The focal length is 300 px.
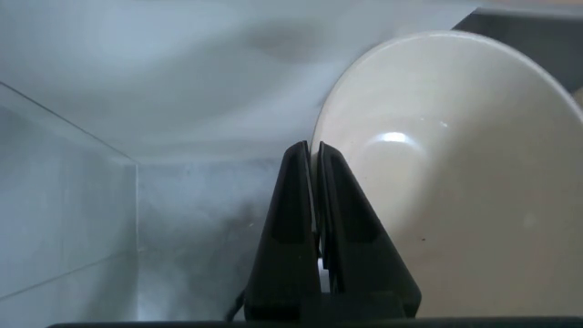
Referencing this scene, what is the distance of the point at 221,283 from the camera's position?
0.808 m

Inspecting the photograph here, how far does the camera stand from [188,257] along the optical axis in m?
0.798

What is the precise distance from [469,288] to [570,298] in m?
0.037

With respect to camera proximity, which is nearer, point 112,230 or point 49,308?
point 49,308

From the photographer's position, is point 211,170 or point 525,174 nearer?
point 525,174

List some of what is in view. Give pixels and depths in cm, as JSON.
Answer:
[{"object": "wall", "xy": [228, 100], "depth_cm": 33.0}]

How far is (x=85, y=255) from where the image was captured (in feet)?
1.663

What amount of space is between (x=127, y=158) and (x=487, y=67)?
0.626m

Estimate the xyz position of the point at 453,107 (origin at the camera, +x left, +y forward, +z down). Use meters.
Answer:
(-0.088, 0.157, -0.032)

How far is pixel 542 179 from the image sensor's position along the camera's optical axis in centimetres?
13.9

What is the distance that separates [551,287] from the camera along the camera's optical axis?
126 mm

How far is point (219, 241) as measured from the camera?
82.1 cm

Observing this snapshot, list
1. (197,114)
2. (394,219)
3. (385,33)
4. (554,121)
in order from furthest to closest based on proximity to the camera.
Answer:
(197,114), (385,33), (394,219), (554,121)

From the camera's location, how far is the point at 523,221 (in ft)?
0.476

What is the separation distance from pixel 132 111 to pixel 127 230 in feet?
1.605

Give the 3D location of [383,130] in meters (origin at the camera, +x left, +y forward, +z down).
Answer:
(-0.053, 0.166, -0.021)

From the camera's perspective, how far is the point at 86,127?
375mm

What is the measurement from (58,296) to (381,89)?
518 millimetres
